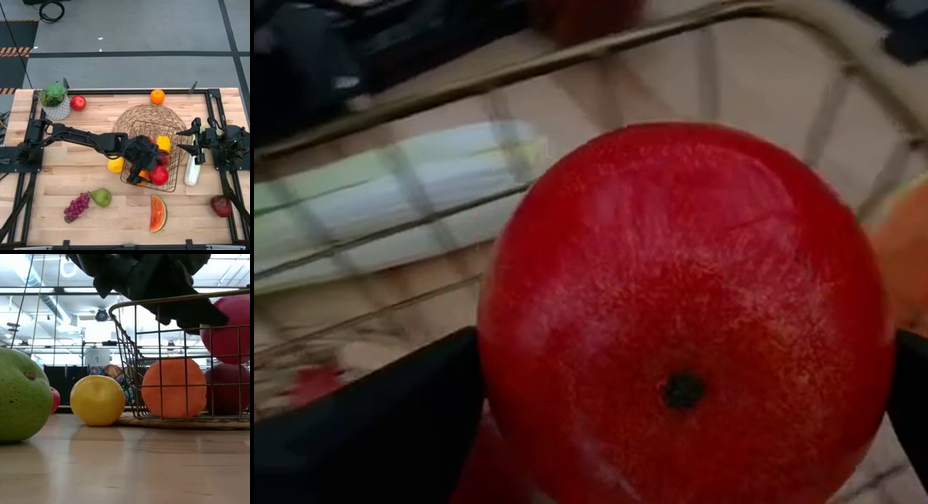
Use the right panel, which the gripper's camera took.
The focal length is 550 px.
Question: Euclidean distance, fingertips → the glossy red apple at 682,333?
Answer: Approximately 3.3cm.

